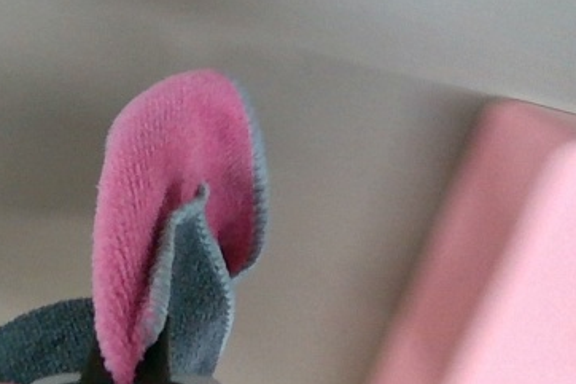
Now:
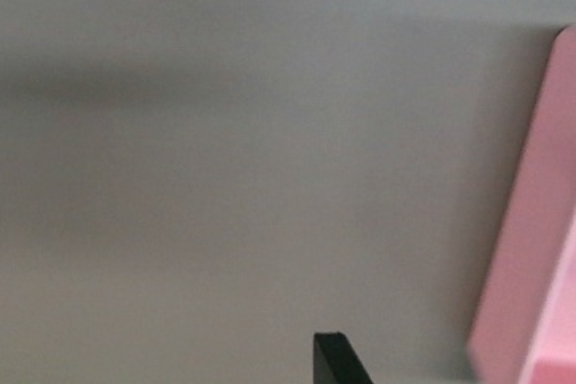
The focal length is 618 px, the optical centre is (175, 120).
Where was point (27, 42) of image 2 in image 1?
out of view
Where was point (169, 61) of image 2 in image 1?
out of view
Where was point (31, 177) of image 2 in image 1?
out of view
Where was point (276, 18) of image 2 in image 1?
[118, 12]
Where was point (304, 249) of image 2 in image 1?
hidden
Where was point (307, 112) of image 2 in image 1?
hidden
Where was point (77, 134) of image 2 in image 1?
out of view
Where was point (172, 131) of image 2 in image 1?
out of view
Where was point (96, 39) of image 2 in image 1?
out of view
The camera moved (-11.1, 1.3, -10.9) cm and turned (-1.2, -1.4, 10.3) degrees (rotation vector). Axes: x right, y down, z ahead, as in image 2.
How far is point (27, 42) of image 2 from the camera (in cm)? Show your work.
Same point in image 1: out of view, so can't triangulate
Estimated depth ≈ 48.6 cm
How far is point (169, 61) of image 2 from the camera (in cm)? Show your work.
Same point in image 1: out of view, so can't triangulate
Estimated depth ≈ 48.3 cm
